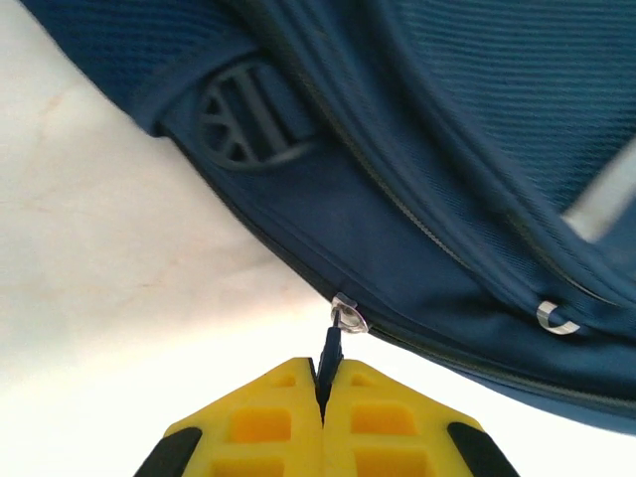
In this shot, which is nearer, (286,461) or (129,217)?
(286,461)

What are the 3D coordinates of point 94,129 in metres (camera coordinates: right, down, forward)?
(-0.081, -0.039, 0.141)

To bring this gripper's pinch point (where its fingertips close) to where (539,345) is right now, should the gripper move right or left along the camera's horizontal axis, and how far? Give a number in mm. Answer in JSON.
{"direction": "right", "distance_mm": 66}

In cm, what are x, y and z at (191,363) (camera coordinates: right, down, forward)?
(-4.8, 4.8, 14.6)

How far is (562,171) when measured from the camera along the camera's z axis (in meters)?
0.104

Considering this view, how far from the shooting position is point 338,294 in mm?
118

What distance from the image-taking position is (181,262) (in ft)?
0.474

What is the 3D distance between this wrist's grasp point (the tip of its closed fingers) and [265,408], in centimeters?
2.6

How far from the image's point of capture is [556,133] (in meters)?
0.104

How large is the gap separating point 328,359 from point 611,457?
0.149 m

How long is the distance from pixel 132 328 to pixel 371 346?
0.090 m

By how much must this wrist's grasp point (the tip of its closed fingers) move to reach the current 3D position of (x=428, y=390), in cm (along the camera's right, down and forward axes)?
(4.1, 2.5, 5.8)

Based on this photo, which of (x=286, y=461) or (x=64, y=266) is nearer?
(x=286, y=461)

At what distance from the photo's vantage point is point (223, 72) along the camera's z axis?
97mm

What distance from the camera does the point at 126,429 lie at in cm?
14.5

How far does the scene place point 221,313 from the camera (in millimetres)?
146

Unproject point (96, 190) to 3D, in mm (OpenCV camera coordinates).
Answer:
(-81, -17, 141)

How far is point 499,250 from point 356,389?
0.201 feet

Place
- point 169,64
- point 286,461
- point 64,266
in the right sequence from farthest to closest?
point 64,266
point 169,64
point 286,461

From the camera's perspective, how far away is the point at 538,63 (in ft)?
0.337

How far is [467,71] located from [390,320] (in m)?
0.073

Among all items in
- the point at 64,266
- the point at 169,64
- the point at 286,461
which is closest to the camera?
the point at 286,461

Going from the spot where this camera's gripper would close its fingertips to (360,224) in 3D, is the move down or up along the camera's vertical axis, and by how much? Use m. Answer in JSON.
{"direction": "up", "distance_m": 0.038}

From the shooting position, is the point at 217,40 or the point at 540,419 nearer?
the point at 217,40

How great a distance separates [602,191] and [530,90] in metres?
0.034

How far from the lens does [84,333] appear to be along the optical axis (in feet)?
0.468

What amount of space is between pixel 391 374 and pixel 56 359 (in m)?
0.125
